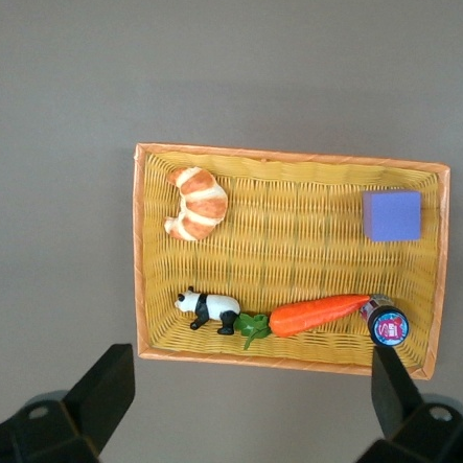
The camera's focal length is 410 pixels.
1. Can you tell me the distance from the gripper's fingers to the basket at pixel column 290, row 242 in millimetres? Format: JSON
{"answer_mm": 414}
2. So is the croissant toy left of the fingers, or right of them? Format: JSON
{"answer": "left"}
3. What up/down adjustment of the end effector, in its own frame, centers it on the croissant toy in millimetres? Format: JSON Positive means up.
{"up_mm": 50}
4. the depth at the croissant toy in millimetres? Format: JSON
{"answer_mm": 524}
